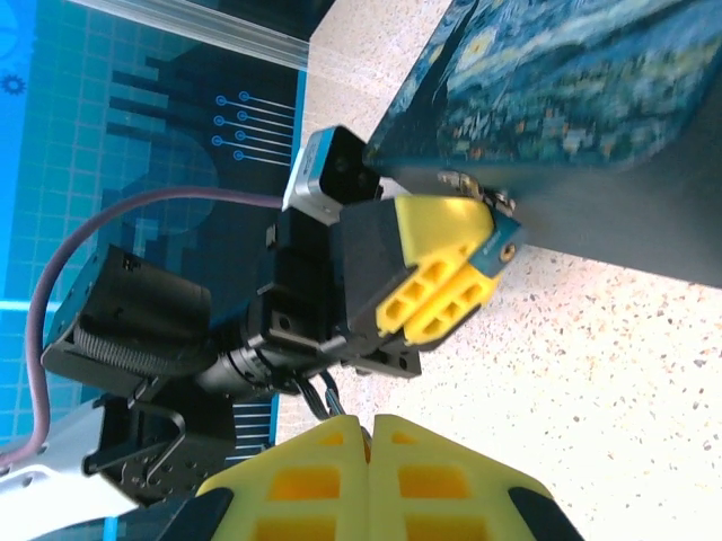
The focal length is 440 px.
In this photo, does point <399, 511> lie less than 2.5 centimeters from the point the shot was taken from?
No
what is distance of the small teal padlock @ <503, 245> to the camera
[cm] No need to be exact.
17 centimeters
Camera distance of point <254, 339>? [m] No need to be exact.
0.18 meters
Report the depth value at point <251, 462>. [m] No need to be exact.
0.07 meters
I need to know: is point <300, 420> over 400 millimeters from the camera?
Yes
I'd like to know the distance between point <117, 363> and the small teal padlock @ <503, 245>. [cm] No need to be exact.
19 centimeters
